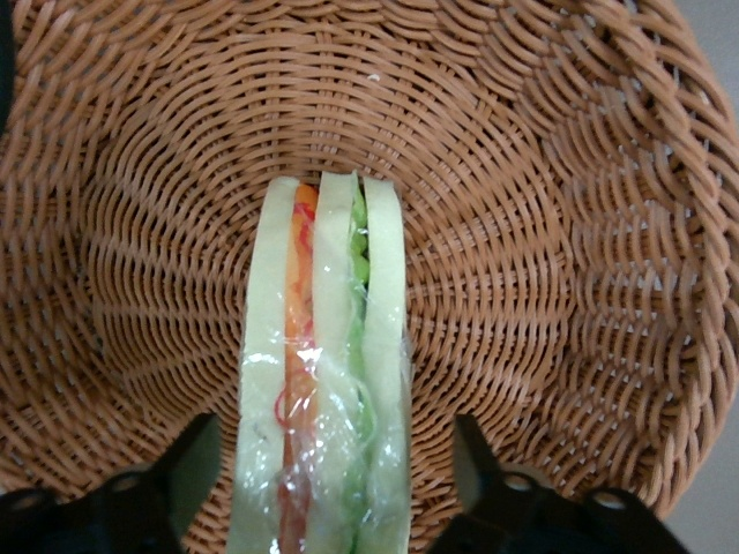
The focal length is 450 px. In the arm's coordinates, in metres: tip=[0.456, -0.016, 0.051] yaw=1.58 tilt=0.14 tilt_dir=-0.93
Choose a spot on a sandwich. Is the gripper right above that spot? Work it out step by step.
Sandwich: pixel (323, 404)
Where the gripper would land: (339, 426)
Offset right in the picture ≈ 0.003 m
Offset up in the picture ≈ 0.029 m
Picture right, in the arm's axes = (cos(yaw), sin(yaw)) = (cos(1.58), sin(1.58)) = (-0.009, 1.000)
Picture up, in the arm's axes = (-sin(yaw), cos(yaw)) = (-1.000, -0.009)
Move = offset right × picture right + offset up × picture up = 0.003 × (-0.009, 1.000) + 0.029 × (-1.000, -0.009) = (-0.029, 0.003) m
New position = tip + move = (0.456, -0.016) + (-0.029, 0.003) = (0.427, -0.013) m
Length of the move = √((-0.029)² + 0.003²) = 0.029 m
Lined up (within 0.02 m)? 0.029 ≥ 0.02, so no
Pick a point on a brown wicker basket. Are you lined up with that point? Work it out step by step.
Brown wicker basket: pixel (508, 231)
Where the gripper would land: (339, 426)
Offset right in the picture ≈ 0.063 m
Offset up in the picture ≈ 0.066 m
Picture right, in the arm's axes = (cos(yaw), sin(yaw)) = (cos(1.58), sin(1.58)) = (-0.009, 1.000)
Picture up, in the arm's axes = (-sin(yaw), cos(yaw)) = (-1.000, -0.009)
Move = offset right × picture right + offset up × picture up = 0.063 × (-0.009, 1.000) + 0.066 × (-1.000, -0.009) = (-0.067, 0.062) m
New position = tip + move = (0.456, -0.016) + (-0.067, 0.062) = (0.389, 0.046) m
Length of the move = √((-0.067)² + 0.062²) = 0.091 m
Lined up (within 0.02 m)? 0.091 ≥ 0.02, so no
